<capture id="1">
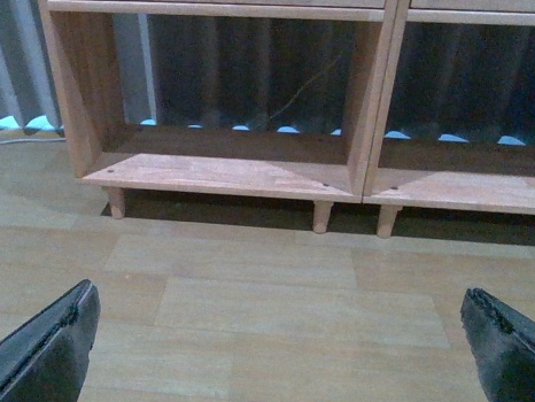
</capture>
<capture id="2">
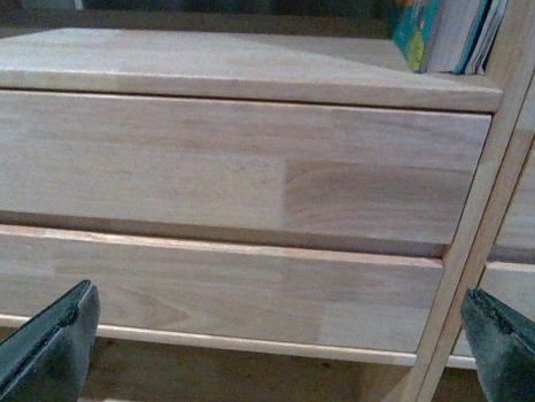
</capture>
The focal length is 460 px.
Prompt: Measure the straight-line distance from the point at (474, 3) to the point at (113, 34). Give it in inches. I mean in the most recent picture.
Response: around 14.6 inches

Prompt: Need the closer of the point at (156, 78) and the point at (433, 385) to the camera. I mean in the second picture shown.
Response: the point at (156, 78)

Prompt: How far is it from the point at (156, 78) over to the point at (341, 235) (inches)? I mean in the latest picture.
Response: around 8.9 inches

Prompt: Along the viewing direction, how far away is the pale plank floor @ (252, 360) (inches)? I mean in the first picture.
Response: around 28.2 inches

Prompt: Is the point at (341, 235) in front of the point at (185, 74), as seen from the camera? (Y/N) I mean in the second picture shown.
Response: N

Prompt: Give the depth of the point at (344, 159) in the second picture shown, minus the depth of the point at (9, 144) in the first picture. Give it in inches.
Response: -34.8 inches

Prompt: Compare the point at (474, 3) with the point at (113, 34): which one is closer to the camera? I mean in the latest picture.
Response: the point at (474, 3)

